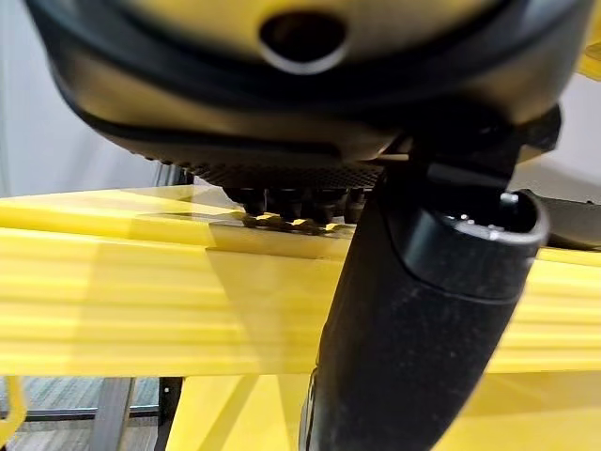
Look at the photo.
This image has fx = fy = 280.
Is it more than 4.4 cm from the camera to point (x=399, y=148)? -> yep
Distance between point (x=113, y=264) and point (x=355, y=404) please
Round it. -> 8 cm
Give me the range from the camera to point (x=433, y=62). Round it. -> 4 cm
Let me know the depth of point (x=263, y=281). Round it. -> 9 cm
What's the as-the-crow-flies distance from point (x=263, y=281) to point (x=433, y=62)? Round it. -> 7 cm
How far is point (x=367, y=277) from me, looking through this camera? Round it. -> 6 cm
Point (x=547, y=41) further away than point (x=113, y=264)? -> nope
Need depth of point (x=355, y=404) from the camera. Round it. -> 7 cm
